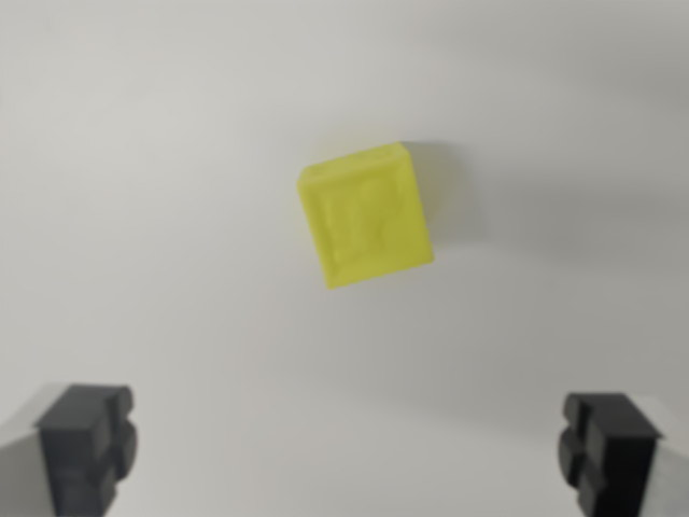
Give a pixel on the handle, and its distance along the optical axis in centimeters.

I don't see the handle anywhere in the frame.

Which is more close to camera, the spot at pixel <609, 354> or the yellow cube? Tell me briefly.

It looks like the yellow cube is nearer.

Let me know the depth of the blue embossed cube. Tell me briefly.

This image doesn't seem to have a blue embossed cube in it.

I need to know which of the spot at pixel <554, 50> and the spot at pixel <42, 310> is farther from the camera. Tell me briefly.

My answer is the spot at pixel <42, 310>.

